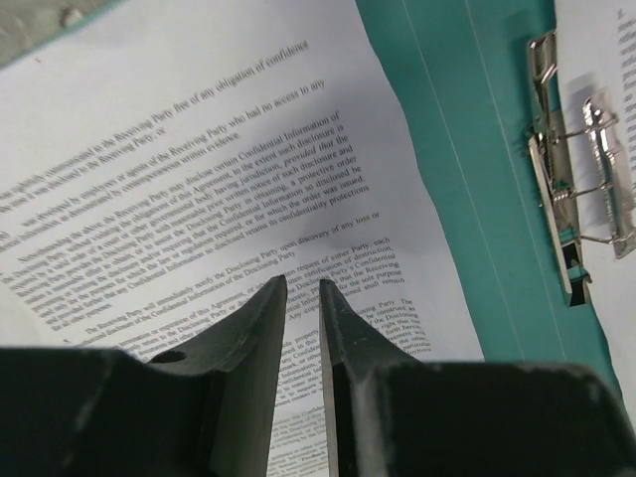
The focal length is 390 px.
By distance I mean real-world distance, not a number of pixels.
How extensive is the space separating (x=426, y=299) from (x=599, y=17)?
12.9cm

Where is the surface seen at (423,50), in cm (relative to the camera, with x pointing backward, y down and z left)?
(-14.2, -7.0, -3.9)

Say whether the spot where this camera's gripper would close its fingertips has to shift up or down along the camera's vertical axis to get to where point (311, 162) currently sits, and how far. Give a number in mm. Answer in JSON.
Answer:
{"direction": "up", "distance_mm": 49}

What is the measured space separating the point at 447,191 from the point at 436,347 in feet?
0.273

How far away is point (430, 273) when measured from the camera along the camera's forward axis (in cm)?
18.1

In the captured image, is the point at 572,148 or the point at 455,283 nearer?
the point at 572,148

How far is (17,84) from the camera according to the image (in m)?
0.139

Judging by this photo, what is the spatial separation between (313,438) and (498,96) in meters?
0.199

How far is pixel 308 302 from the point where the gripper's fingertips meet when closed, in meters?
0.037

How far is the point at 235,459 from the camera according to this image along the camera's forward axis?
0.230ft

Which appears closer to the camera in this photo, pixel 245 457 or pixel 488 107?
pixel 245 457

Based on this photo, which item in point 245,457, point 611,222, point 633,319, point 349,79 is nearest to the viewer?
point 245,457

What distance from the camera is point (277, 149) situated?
0.504 ft

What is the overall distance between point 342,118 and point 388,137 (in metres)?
0.020

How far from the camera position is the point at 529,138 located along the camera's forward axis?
156 millimetres

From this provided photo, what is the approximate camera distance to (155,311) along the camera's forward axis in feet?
0.596

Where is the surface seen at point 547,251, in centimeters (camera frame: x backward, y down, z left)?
(-18.0, 0.5, -10.7)

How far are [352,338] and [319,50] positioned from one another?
0.105m

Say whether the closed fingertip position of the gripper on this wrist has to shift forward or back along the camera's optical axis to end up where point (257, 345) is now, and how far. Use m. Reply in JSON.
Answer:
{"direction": "back", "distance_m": 0.065}

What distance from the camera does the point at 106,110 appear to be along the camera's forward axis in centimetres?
14.4

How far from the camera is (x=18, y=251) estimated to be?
0.166 meters

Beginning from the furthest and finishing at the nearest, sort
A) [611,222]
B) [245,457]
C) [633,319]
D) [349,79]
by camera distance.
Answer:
[633,319] > [611,222] > [349,79] > [245,457]

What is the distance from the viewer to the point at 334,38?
139 millimetres

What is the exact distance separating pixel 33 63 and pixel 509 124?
17.9 centimetres

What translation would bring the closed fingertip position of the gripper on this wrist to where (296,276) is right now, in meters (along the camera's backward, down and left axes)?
(-0.029, -0.001, 0.003)

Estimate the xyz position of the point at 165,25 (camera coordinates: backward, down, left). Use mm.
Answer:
(-134, -75, 53)
